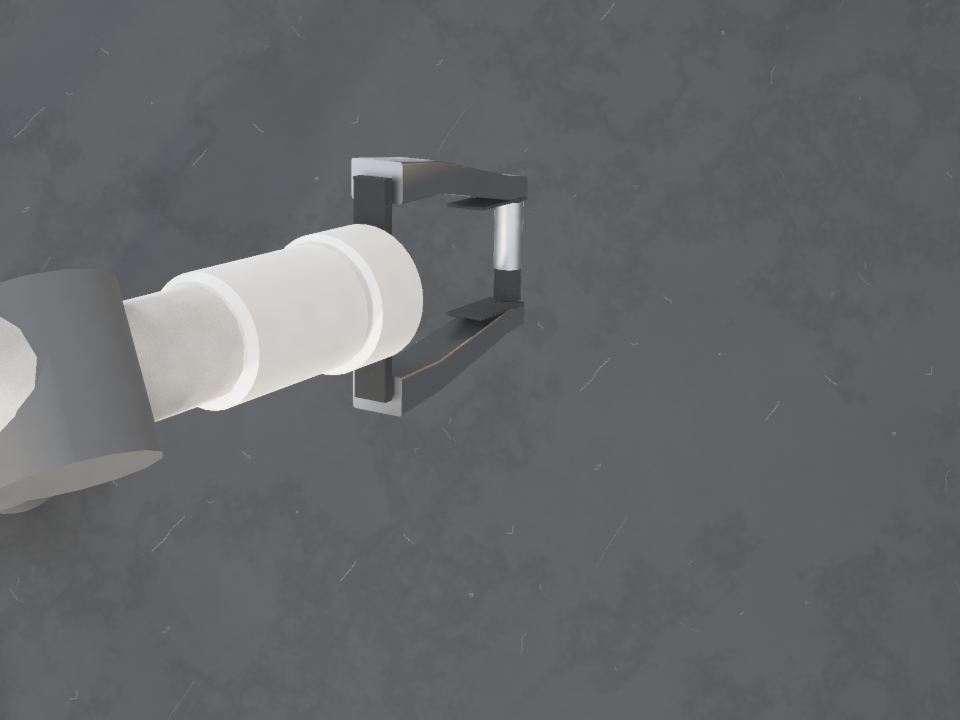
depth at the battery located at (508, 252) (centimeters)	72.2
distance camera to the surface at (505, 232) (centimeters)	72.0
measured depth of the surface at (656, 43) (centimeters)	89.2
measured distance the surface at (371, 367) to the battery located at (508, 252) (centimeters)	11.9
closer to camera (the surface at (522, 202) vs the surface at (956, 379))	surface at (522, 202)
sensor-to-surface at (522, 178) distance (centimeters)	71.0
